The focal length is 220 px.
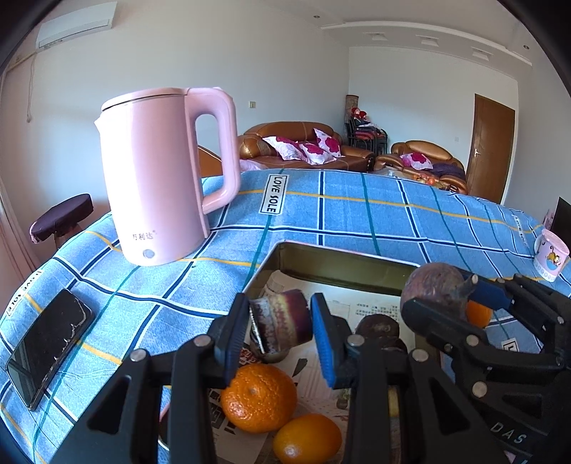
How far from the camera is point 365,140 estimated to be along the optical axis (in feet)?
10.896

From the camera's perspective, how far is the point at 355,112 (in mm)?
3310

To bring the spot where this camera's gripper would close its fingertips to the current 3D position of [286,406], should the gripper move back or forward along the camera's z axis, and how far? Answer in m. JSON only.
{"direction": "back", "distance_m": 0.033}

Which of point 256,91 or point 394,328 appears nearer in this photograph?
point 394,328

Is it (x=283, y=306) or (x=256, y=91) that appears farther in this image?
(x=256, y=91)

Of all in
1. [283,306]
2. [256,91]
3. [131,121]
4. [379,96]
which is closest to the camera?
[283,306]

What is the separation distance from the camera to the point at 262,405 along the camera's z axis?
94 mm

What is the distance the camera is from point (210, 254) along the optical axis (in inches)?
10.53

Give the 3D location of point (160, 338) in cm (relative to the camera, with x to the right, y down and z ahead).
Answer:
(-10.1, 8.1, 15.5)

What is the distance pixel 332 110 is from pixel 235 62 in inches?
85.58

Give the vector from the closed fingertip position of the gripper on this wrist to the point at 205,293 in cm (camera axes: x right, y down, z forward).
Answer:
(-7.6, 1.6, 8.1)

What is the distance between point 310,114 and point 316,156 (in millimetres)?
1311

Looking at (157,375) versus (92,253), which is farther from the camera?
(92,253)

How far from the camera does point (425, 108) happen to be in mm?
2686

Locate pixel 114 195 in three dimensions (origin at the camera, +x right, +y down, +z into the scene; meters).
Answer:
(-0.200, -0.059, 0.204)

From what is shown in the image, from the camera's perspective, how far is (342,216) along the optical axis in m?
0.321

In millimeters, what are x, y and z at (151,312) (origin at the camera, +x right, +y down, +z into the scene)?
(-123, 66, 176)

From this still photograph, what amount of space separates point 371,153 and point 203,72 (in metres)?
2.692

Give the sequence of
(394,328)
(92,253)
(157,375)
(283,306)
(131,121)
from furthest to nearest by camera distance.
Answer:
1. (92,253)
2. (131,121)
3. (394,328)
4. (283,306)
5. (157,375)

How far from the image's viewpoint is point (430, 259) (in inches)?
9.90

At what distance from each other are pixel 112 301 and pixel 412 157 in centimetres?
362.7

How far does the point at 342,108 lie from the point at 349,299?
4465 mm

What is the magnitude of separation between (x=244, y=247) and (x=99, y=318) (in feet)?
0.663

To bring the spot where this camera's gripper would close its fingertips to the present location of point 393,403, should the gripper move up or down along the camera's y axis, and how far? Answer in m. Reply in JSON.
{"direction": "down", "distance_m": 0.070}

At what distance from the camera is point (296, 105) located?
276.4 cm

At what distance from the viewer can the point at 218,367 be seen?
0.224ft

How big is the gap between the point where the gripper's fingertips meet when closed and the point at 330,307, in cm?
8.6
